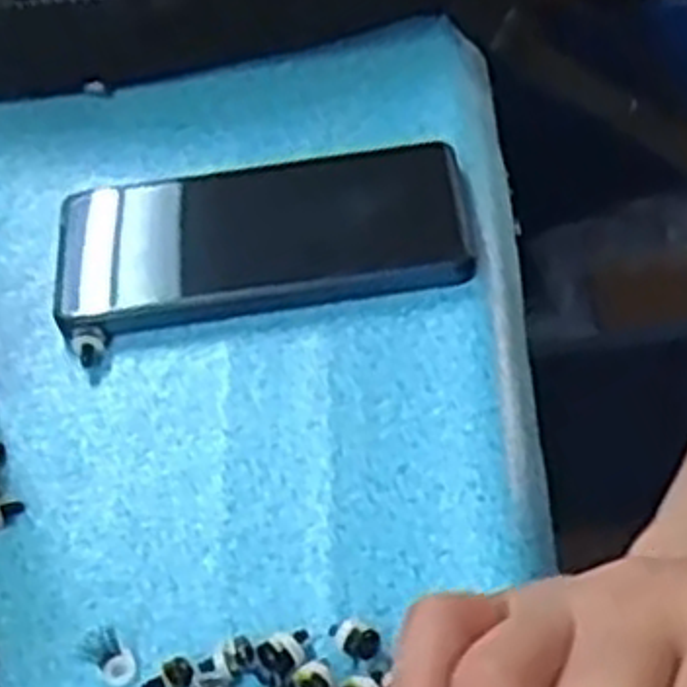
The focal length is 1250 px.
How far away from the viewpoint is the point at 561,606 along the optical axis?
253 millimetres

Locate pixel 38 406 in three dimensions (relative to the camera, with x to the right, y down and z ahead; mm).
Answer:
(-116, 25, 490)

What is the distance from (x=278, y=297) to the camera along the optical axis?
19.97 inches

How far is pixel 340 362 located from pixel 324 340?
0.015 meters

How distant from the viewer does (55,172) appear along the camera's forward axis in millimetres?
588

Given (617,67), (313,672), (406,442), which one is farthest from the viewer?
(617,67)

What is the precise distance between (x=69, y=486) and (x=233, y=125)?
0.208m

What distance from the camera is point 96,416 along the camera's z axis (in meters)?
0.483

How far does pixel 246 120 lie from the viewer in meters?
0.598

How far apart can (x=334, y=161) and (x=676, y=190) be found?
1.160 meters

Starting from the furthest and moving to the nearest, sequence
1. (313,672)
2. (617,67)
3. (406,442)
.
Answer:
(617,67)
(406,442)
(313,672)

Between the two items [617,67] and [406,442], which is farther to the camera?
[617,67]

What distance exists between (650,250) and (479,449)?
3.887 ft

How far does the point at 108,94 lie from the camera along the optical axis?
622mm

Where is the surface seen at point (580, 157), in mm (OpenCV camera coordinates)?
(299, -231, 1605)

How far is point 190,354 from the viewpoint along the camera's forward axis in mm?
505

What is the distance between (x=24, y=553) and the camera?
0.444 m

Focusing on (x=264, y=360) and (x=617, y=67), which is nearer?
(x=264, y=360)

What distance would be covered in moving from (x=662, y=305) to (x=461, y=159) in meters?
0.988

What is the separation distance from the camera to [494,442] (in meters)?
0.450

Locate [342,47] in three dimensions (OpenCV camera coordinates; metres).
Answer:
(0.001, -0.138, 0.625)

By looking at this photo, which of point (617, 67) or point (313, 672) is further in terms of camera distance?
point (617, 67)

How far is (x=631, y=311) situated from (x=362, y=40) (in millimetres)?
936
